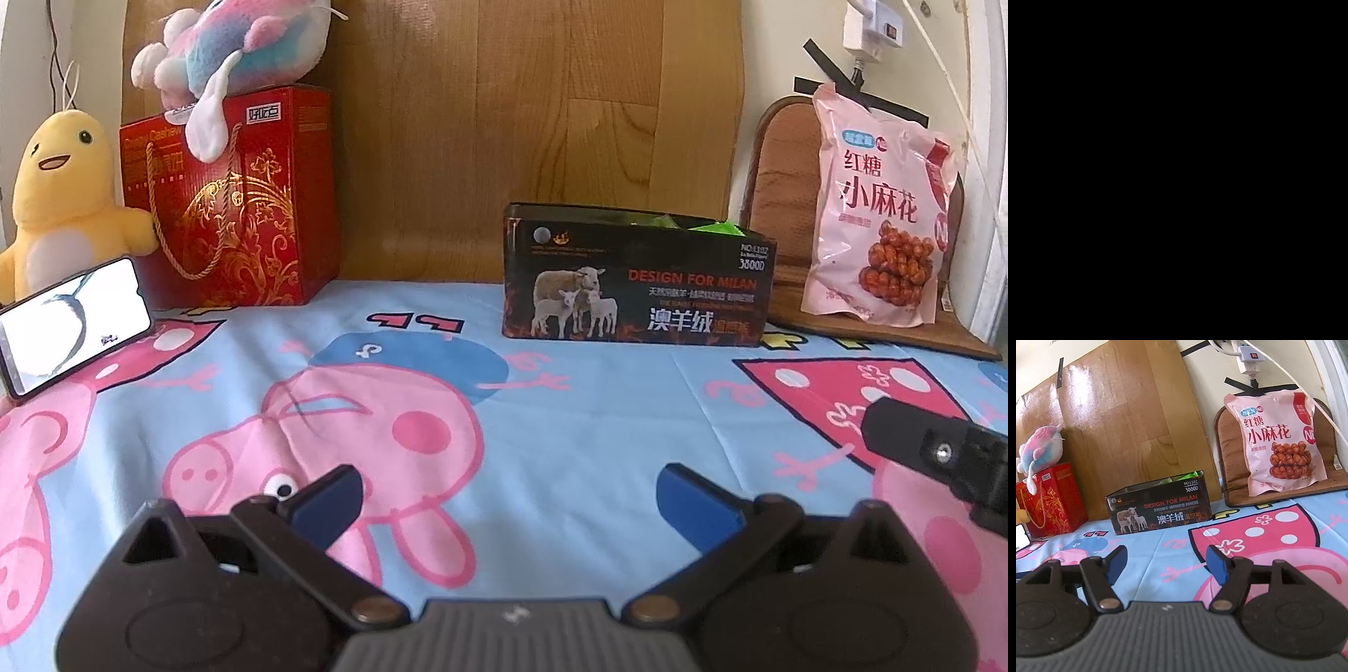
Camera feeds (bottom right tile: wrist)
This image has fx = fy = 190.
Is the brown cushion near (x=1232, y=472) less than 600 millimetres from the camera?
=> yes
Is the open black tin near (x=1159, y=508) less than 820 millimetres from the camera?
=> yes
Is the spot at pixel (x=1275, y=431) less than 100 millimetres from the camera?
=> no
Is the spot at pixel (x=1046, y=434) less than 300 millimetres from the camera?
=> no
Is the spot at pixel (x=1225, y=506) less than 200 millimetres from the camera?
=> no
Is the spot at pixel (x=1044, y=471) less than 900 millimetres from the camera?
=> yes
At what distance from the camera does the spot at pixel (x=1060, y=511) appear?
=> approx. 448 millimetres
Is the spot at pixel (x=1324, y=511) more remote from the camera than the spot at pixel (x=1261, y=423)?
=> no
